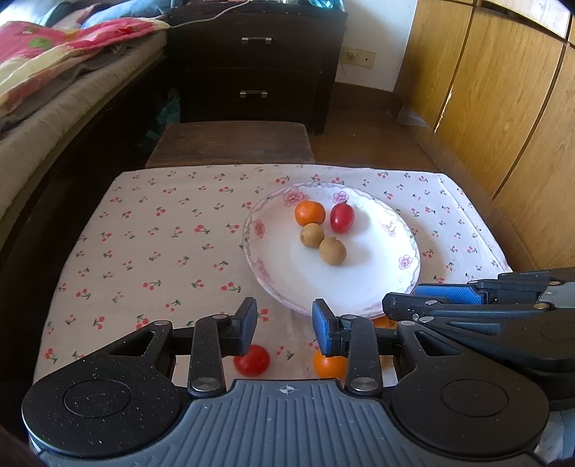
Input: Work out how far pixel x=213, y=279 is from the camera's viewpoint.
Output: 25.8 cm
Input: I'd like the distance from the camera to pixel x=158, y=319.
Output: 22.0 cm
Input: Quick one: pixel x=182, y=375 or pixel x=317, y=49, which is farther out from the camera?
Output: pixel x=317, y=49
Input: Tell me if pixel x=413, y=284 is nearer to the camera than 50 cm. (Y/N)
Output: Y
